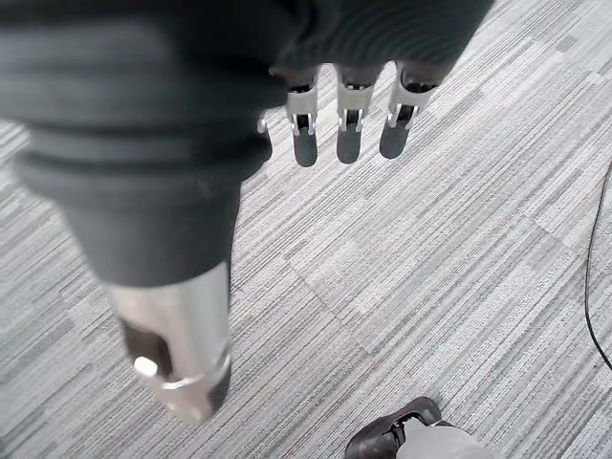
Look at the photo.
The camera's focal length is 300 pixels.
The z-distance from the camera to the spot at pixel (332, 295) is 561 millimetres.
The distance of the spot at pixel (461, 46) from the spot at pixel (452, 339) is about 548 millimetres.
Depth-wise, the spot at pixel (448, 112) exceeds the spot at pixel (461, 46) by 579 millimetres.
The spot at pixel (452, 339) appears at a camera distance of 527 millimetres.
